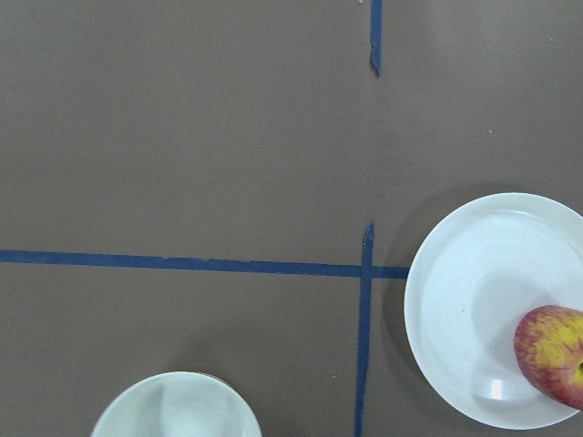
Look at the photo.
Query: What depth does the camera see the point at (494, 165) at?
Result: 14.4 inches
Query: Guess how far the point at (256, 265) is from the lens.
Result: 13.8 inches
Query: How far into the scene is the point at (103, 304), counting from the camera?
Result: 13.5 inches
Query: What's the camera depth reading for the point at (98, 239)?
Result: 13.6 inches
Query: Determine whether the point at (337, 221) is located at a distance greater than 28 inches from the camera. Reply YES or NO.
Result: NO
